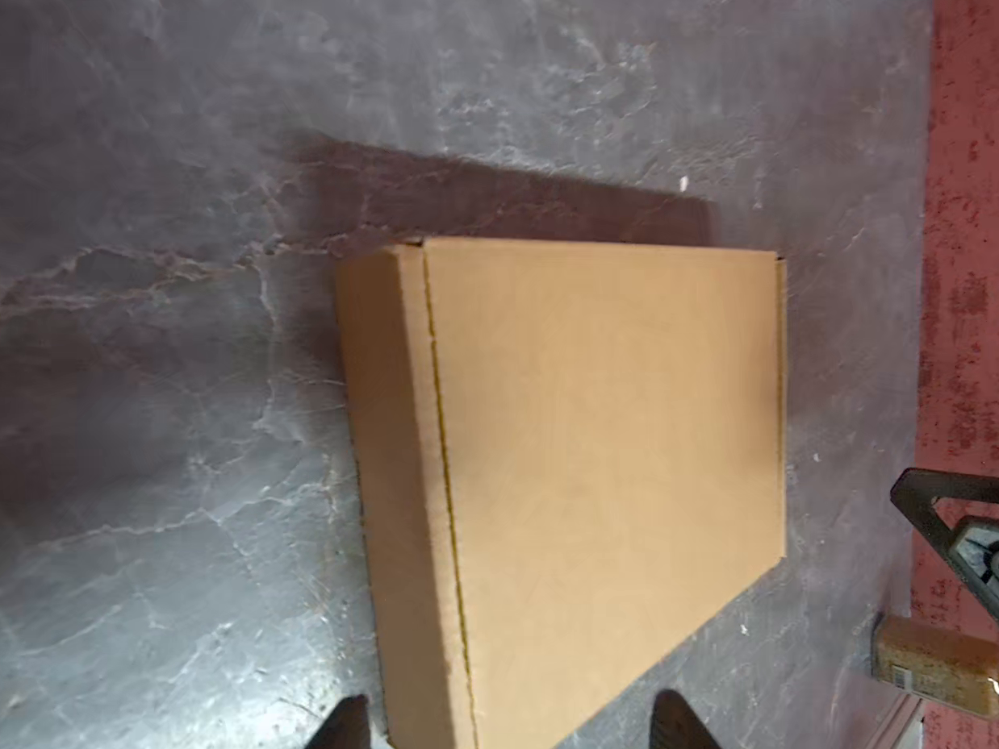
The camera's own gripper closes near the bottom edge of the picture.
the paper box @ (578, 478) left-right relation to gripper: Right
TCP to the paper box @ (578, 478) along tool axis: 3.1 inches
